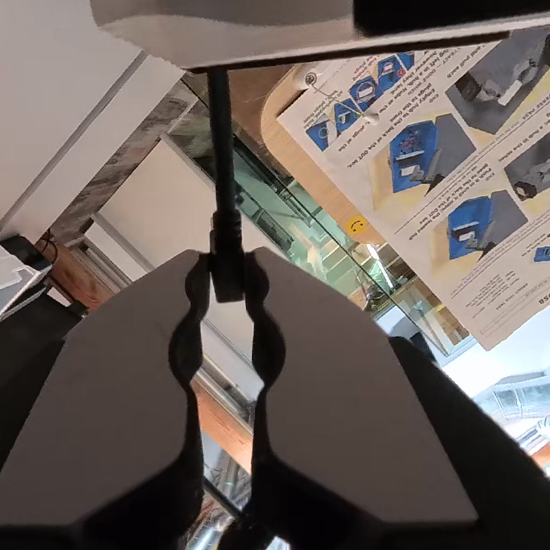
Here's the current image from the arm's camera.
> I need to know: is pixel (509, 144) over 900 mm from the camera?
no
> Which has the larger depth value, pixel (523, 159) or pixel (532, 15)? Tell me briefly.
I think pixel (523, 159).
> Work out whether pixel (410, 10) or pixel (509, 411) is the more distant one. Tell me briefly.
Pixel (509, 411) is the farther one.
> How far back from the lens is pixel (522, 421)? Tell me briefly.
The camera is 3034 mm from pixel (522, 421).
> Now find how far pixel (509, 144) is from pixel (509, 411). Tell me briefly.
I'd say 2647 mm.
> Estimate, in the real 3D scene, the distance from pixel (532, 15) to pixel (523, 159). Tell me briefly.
roughly 581 mm
